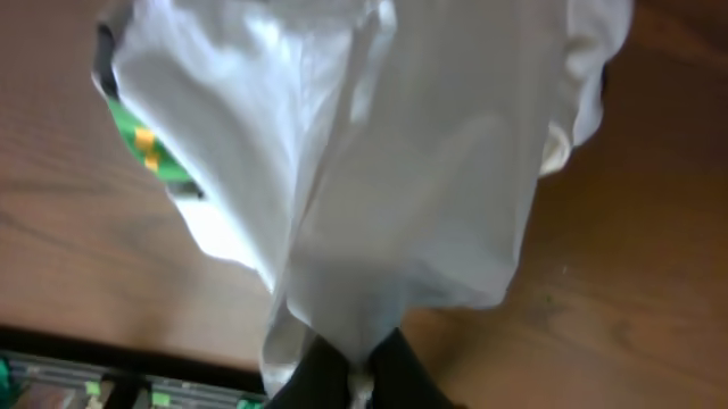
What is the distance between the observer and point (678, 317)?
1.028 feet

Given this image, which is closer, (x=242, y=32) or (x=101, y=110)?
(x=242, y=32)

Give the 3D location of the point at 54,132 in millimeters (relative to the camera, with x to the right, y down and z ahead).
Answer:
(-180, -41, 214)

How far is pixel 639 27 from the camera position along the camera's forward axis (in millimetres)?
176

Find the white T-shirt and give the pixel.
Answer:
[387, 170]

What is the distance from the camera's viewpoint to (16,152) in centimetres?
22.3

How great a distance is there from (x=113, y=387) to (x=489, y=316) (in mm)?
360

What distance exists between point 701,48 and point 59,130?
0.35 metres

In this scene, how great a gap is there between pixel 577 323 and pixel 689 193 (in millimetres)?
142

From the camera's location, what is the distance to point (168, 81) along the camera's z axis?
0.559 feet

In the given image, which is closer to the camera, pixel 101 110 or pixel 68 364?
pixel 101 110

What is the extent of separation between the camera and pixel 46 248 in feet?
0.89

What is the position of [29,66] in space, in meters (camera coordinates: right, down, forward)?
(-0.173, -0.071, 0.191)

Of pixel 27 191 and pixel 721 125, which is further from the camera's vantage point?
pixel 27 191

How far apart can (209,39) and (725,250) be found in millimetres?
364

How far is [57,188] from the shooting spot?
0.24 meters

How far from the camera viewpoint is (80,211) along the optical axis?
251 mm

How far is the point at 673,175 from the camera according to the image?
0.745ft
